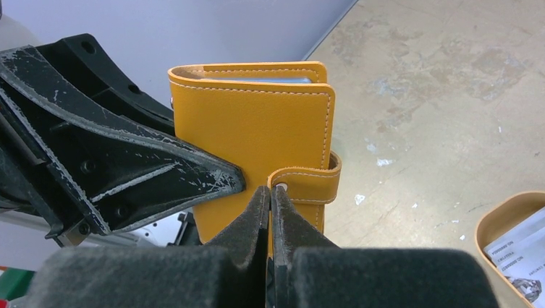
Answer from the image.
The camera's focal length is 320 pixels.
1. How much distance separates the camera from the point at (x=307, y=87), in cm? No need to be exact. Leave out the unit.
13
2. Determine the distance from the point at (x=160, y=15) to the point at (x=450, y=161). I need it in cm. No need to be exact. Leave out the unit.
56
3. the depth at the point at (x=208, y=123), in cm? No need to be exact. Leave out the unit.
15
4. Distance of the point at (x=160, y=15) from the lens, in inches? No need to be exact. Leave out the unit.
23
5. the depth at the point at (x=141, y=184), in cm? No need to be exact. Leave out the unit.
17
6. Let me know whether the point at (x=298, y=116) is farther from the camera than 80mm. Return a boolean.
True
